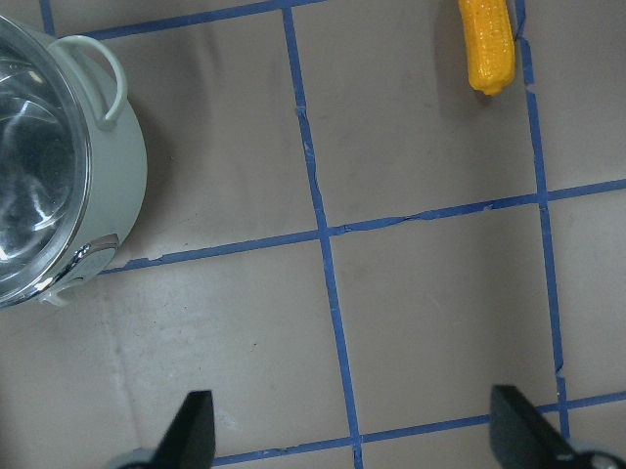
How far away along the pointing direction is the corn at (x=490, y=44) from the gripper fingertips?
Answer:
28.3 centimetres in the pointing direction.
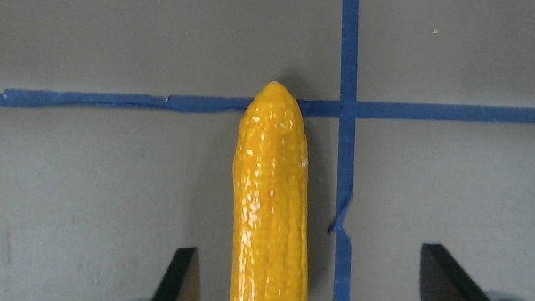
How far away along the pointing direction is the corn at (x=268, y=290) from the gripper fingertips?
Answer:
3.9 centimetres in the pointing direction.
